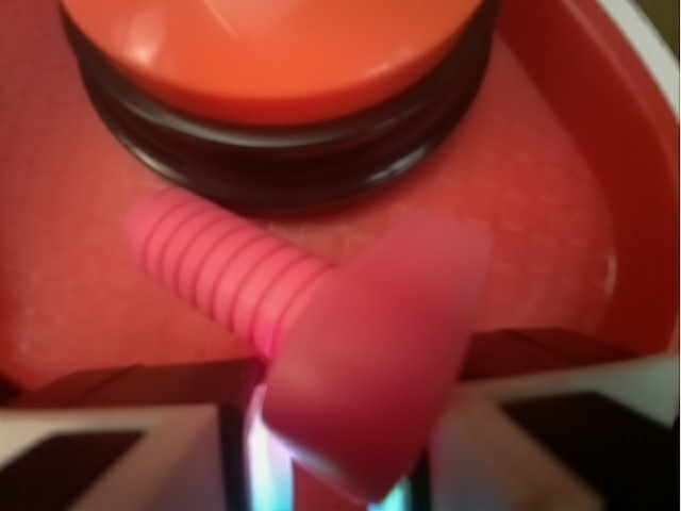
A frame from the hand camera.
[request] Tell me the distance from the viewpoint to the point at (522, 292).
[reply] 76mm.
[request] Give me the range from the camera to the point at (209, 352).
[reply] 73mm.
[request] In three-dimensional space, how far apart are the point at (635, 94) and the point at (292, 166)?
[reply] 72mm.
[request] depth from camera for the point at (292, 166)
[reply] 58mm.
